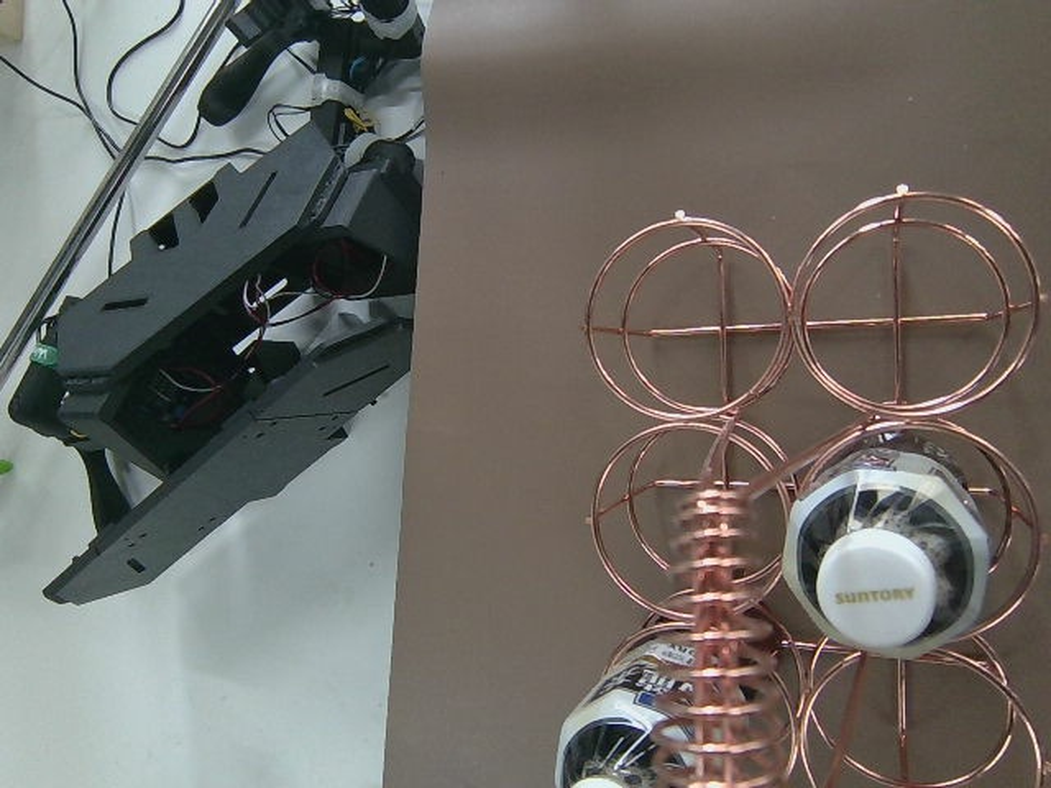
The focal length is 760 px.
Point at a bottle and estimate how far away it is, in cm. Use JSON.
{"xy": [889, 542], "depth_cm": 20.9}
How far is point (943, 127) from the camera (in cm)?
38.7
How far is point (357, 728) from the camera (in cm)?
66.6
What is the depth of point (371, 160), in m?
0.581
